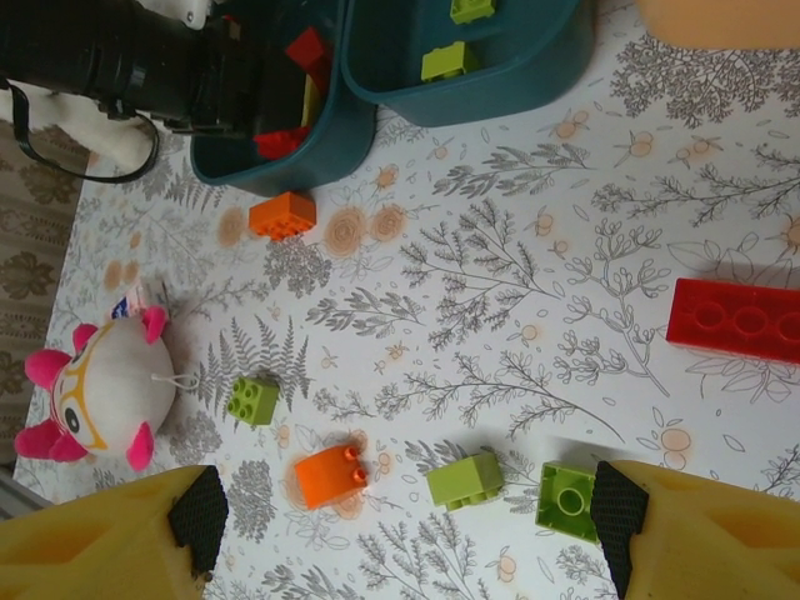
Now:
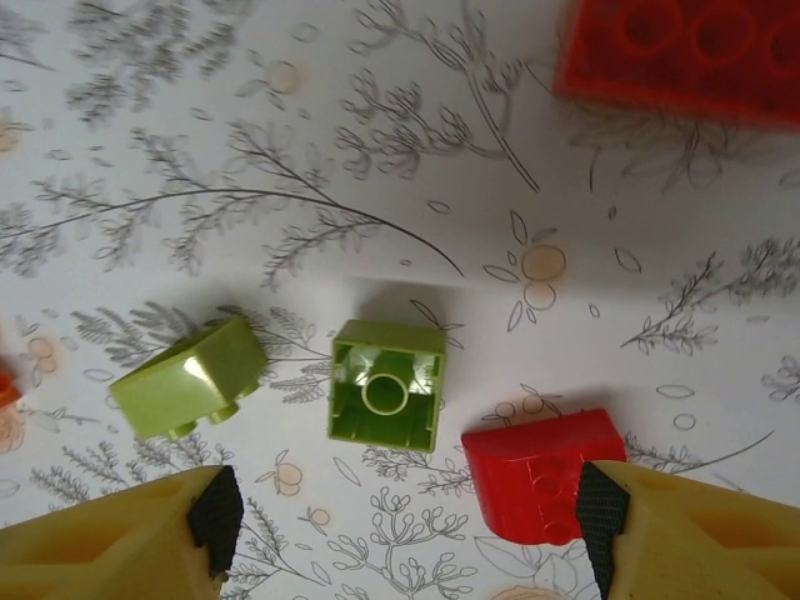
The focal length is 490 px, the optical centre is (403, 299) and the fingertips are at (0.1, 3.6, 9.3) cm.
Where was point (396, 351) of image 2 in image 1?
[577, 472]
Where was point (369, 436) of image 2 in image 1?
[559, 525]
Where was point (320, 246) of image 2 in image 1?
[541, 418]
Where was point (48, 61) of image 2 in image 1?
[423, 322]
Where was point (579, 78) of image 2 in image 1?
[674, 339]
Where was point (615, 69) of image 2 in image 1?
[694, 335]
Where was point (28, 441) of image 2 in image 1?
[362, 514]
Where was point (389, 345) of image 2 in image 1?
[574, 469]
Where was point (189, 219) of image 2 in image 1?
[473, 397]
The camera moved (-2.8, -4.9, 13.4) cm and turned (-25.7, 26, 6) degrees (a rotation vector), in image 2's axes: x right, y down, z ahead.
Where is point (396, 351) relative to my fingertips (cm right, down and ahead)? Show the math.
Same point in image 1: (577, 472)
Lens distortion: small
Without the rotation = (577, 472) rotated by (25.7, -26, -6) degrees = (346, 233)
Shift in y = 233 - 351 = -118 px
Pixels from centre = 233 - 299 = -66 px
Depth = (focal length * move down - pixels from centre * move ahead) / shift = (490 * (-4.9) - (-66) * 13.4) / (-118) = (-2401 - (-884.4)) / (-118) = -1516.6 / (-118) = 12.9 cm
Right of the camera = (x - centre x) * depth / focal length = (396 - 403) * 12.9 / 490 = -0.2 cm
Down from the camera = (y - centre y) * depth / focal length = (351 - 299) * 12.9 / 490 = 1.4 cm
Offset = (right, down, depth) - fingertips = (-0.2, 1.4, 12.9) - (0.1, 3.6, 9.3) = (-0.3, -2.2, 3.6) cm
If I closed now, would that point be between the fingertips? no
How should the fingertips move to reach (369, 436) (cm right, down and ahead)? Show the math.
Same point in image 1: (559, 525)
Lens distortion: small
Without the rotation = (559, 525) rotated by (25.7, -26, -6) degrees = (334, 280)
Shift in y = 280 - 436 = -156 px
Pixels from centre = 280 - 299 = -19 px
Depth = (focal length * move down - pixels from centre * move ahead) / shift = (490 * (-4.9) - (-19) * 13.4) / (-156) = (-2401 - (-254.6)) / (-156) = -2146.4 / (-156) = 13.8 cm
Right of the camera = (x - centre x) * depth / focal length = (369 - 403) * 13.8 / 490 = -1.0 cm
Down from the camera = (y - centre y) * depth / focal length = (436 - 299) * 13.8 / 490 = 3.9 cm
Offset = (right, down, depth) - fingertips = (-1.0, 3.9, 13.8) - (0.1, 3.6, 9.3) = (-1.1, 0.3, 4.5) cm
If I closed now, would that point be between the fingertips? no
